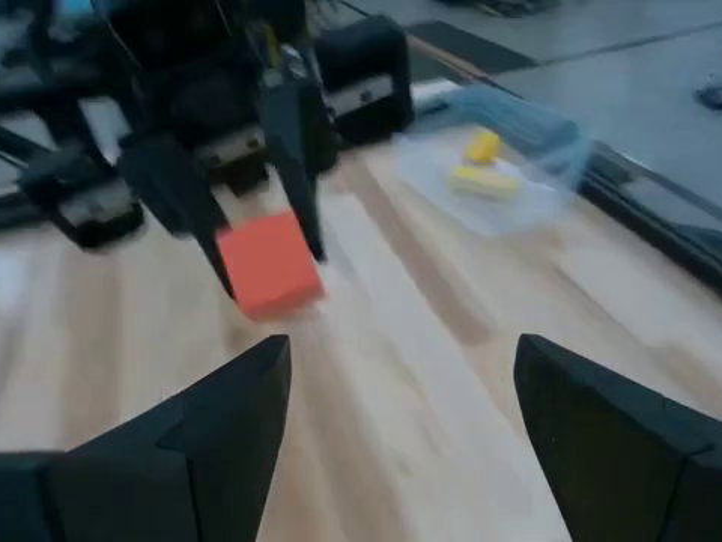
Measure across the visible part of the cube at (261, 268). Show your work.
Actual size ~ 3.0 cm
Endpoints: (229, 280), (310, 252)
Size in pixels = sqrt((310 - 229)**2 + (280 - 252)**2) = 86 px
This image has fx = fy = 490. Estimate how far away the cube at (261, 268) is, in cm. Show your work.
Depth = focal length * actual size / size in pixels = 490 * 3.0 / 86 = 17.1 cm
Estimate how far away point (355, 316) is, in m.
0.43
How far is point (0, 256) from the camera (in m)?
0.55
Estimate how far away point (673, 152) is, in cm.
255.9
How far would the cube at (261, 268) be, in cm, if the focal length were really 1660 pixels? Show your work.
Depth = focal length * actual size / size in pixels = 1660 * 3.0 / 86 = 57.9 cm
